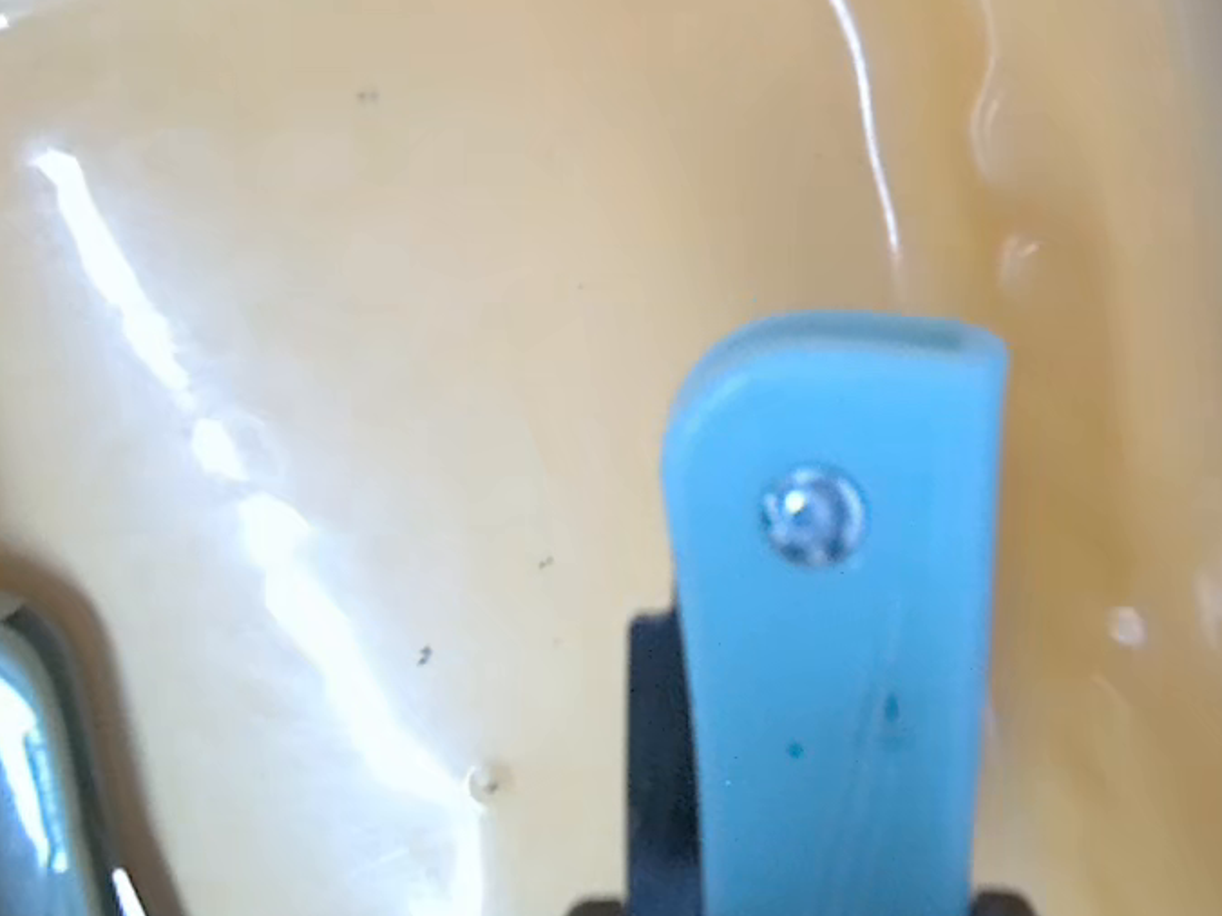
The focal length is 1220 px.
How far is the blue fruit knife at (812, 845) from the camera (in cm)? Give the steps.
Real span ≈ 1.7 cm
Edges: (699, 839), (970, 855)
Span in the image = √((970 − 699)² + (855 − 839)²) = 271 px
Depth = focal length × real span ÷ span in the image = 1220 × 1.7 ÷ 271 = 7.7 cm
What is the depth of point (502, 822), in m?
0.159
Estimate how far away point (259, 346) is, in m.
0.146
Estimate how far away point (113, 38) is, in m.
0.139
